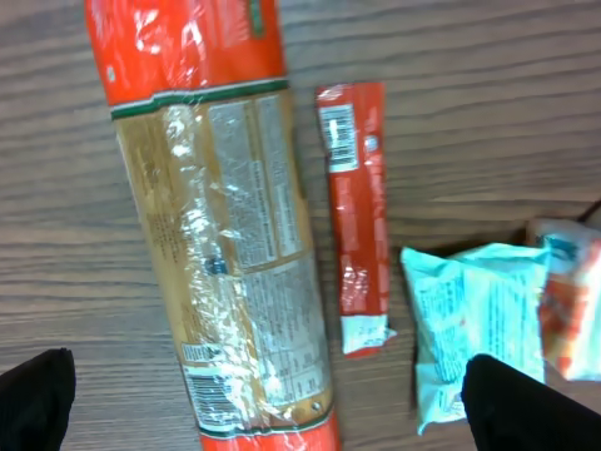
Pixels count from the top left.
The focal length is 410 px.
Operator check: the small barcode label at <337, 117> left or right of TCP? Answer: right
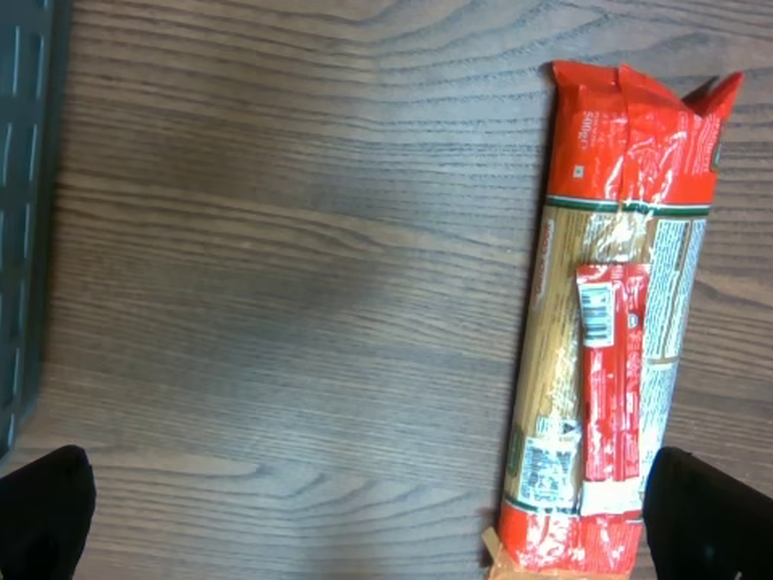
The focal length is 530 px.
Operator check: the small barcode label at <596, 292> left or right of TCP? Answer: right
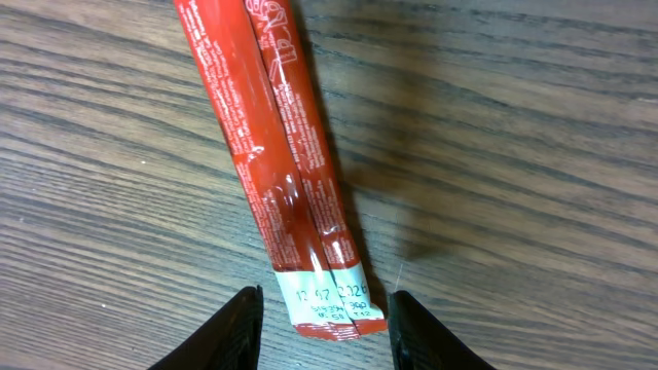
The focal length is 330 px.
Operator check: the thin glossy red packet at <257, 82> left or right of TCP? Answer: left
